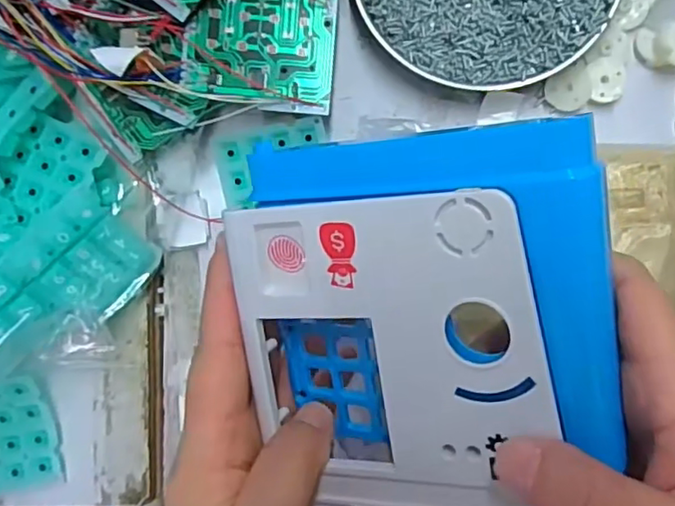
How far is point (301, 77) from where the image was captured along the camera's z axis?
29.1 cm

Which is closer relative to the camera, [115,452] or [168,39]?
[168,39]

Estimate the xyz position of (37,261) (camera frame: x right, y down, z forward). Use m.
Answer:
(-0.134, 0.002, 0.291)

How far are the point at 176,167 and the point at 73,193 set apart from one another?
0.053 m

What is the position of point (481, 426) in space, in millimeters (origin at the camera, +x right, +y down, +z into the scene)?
(48, 56, 194)

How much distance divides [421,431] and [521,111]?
180 mm

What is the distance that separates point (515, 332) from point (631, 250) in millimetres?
125

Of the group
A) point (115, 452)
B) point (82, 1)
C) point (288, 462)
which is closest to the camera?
point (288, 462)

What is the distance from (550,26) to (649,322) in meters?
0.164

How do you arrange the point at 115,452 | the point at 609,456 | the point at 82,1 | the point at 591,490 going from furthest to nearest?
1. the point at 115,452
2. the point at 82,1
3. the point at 609,456
4. the point at 591,490

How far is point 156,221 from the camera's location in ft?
1.070

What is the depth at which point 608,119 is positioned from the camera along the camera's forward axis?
29.1cm

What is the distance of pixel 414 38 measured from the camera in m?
0.290

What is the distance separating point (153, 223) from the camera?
32.6 centimetres

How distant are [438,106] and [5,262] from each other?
0.715 ft

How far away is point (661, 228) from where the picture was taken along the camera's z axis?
0.261 meters

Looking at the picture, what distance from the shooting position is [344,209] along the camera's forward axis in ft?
0.640

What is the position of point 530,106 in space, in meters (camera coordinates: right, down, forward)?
(0.104, -0.078, 0.299)

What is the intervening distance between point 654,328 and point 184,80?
233mm

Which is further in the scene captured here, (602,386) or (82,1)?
(82,1)

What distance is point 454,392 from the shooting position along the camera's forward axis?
19.4 cm

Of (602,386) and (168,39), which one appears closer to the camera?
(602,386)

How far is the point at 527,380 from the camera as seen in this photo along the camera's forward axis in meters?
0.181
